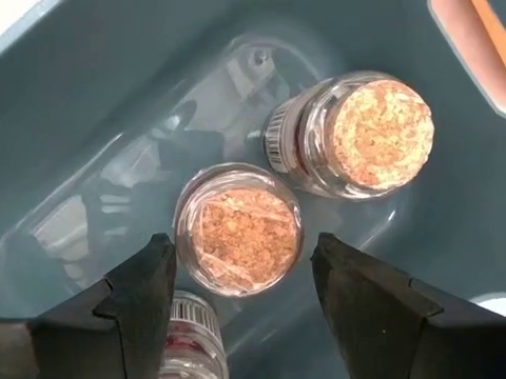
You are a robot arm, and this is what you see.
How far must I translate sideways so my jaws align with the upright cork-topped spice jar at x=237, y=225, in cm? left: 0.3 cm
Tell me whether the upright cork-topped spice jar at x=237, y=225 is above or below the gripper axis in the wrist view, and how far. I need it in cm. up: 1.5 cm
